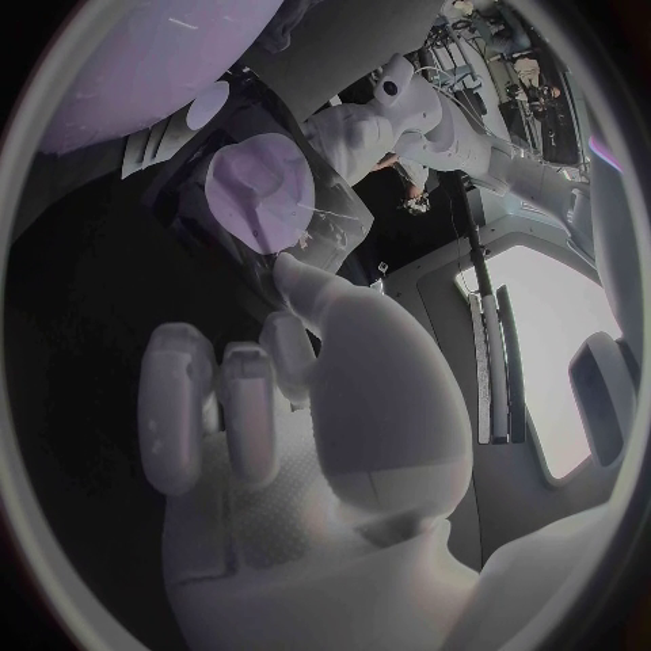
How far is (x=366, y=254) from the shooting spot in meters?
2.60

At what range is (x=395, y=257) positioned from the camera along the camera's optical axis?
258.7 centimetres

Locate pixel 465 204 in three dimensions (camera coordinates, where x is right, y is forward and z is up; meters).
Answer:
(0.506, 0.461, 0.335)

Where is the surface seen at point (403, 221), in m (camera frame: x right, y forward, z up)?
(1.202, 2.318, 1.188)

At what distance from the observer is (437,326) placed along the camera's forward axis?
5.597 feet

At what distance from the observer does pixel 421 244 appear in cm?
243.1

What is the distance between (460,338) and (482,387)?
4.716 feet

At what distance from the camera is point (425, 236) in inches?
92.70

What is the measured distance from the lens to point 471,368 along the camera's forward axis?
1.26m

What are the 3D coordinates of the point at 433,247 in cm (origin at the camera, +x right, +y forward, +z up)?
(174.2, 240.3, 95.0)

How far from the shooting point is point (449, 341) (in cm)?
152.8

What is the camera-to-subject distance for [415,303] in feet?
6.81

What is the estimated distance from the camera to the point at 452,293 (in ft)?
5.91
